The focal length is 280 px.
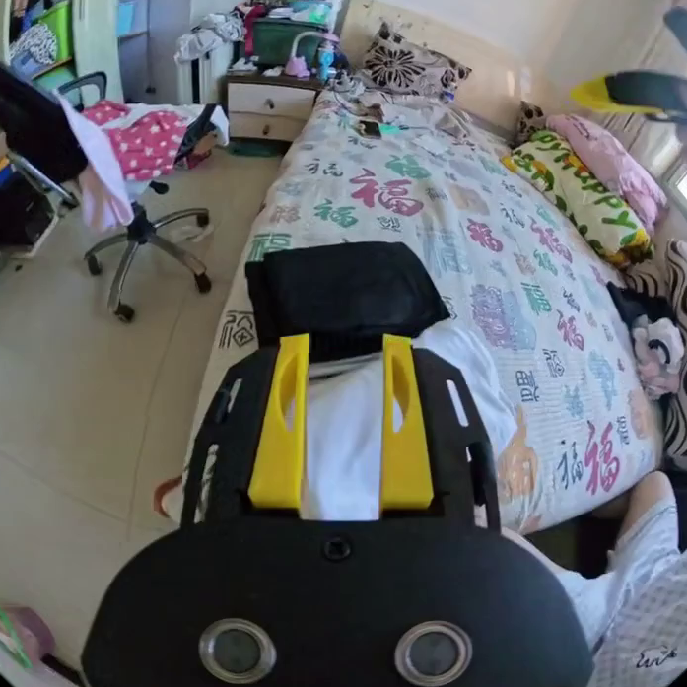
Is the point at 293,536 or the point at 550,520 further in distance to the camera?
the point at 550,520

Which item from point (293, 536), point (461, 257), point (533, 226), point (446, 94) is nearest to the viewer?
point (293, 536)

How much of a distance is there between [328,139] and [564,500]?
1.27m

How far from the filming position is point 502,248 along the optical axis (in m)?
0.72

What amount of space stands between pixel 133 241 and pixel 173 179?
689mm

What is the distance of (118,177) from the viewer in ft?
1.45

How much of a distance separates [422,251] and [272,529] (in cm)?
65.6

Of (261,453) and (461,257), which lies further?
(461,257)

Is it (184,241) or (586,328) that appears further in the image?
(184,241)

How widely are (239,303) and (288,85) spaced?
5.012ft

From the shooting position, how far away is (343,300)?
0.40m

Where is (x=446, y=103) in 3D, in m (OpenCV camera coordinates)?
(0.618, -1.427, 1.193)

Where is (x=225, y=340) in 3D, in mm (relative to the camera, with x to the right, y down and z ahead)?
(-179, -3, 395)

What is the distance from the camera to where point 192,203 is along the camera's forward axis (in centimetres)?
116.8

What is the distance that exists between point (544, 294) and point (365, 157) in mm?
731

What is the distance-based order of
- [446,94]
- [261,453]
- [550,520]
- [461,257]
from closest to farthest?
[261,453]
[550,520]
[461,257]
[446,94]

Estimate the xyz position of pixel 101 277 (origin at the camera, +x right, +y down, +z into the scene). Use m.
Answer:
(-1.067, -0.277, 0.909)

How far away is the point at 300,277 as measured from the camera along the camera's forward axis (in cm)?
40.1

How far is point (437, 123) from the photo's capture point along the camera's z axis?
3.719 feet

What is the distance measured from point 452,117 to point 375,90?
0.46 m

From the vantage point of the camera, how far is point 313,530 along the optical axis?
51mm

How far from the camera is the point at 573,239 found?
95.3cm

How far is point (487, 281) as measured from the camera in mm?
637
